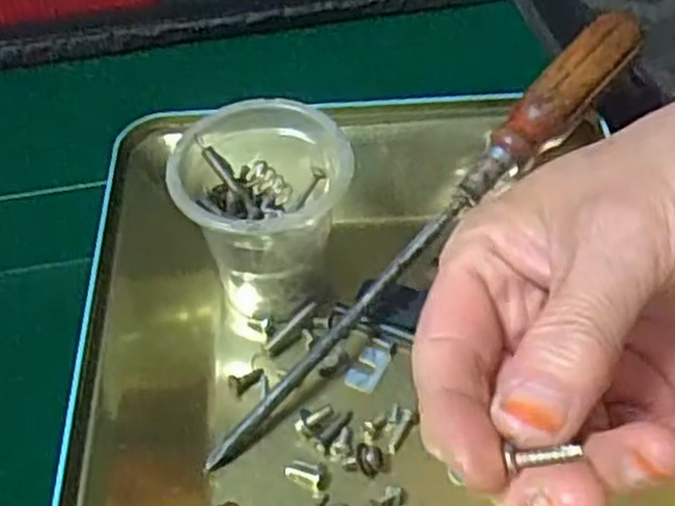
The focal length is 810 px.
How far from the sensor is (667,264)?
0.194m

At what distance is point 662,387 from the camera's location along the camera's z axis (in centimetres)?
22.6

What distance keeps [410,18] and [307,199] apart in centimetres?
18.8

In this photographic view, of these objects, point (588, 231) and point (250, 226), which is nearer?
point (588, 231)

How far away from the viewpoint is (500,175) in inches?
12.72

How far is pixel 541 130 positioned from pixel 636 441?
0.183 metres

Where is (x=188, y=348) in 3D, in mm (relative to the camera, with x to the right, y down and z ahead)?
(-64, 41, 342)

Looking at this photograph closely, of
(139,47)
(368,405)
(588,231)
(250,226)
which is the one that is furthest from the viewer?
(139,47)

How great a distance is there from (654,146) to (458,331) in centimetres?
6.9

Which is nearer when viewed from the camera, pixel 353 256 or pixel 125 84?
pixel 353 256

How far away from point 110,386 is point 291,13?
23.0 centimetres

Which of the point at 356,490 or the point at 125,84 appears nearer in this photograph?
the point at 356,490

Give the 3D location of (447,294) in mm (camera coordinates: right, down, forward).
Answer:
(29, 11, 217)

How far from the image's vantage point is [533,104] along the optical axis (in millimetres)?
328

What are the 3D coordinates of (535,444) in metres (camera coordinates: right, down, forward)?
(0.043, 0.042, 0.176)

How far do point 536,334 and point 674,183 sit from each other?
0.051 m

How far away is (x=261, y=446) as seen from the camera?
0.956 ft

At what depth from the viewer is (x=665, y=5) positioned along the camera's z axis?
5.188 feet

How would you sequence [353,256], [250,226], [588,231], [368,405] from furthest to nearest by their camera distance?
[353,256], [368,405], [250,226], [588,231]

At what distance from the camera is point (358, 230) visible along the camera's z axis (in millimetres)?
351

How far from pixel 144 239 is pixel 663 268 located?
0.230 meters

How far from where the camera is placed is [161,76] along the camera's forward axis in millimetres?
453

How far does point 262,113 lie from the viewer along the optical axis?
30.8 cm
